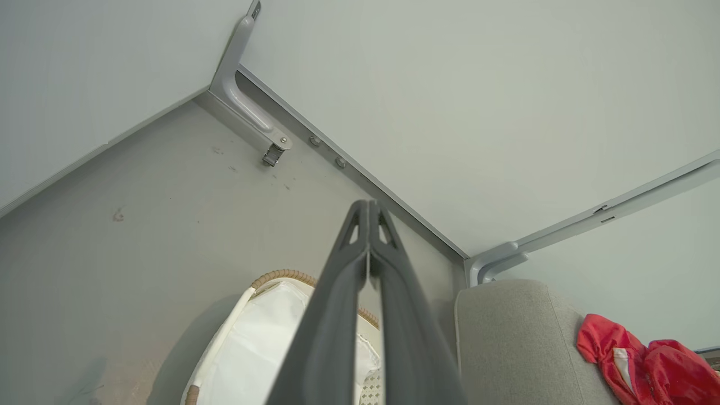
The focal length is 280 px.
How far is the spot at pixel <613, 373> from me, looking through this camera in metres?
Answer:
0.446 m
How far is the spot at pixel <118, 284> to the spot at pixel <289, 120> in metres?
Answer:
0.538 m
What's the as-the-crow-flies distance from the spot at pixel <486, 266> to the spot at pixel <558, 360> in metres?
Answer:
0.482 m
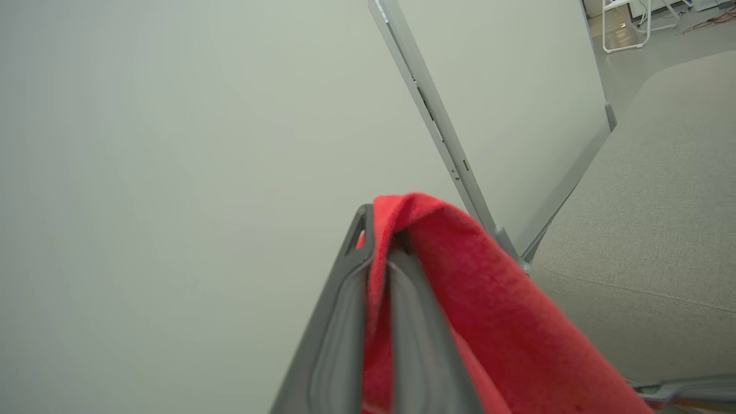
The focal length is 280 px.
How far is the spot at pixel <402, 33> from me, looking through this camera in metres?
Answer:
0.683 m
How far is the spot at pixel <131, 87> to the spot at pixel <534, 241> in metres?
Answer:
1.143 m
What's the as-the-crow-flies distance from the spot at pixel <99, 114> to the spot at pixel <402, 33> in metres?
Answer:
0.626 m
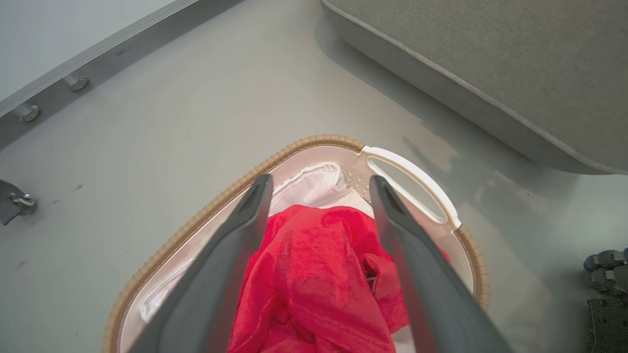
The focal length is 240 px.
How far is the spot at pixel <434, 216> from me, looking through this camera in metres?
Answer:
0.232 m
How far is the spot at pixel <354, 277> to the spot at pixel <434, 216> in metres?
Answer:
0.103 m
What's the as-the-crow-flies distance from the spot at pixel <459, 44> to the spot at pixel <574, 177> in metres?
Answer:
0.350 m
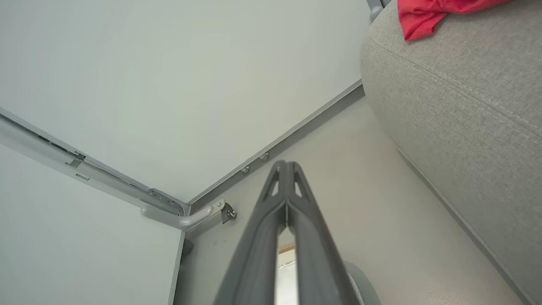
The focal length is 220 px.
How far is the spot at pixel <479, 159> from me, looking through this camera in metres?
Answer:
0.185 m
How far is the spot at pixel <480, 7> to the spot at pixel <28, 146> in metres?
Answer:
0.952 m
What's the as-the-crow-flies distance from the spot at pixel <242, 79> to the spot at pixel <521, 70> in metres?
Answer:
0.582 m
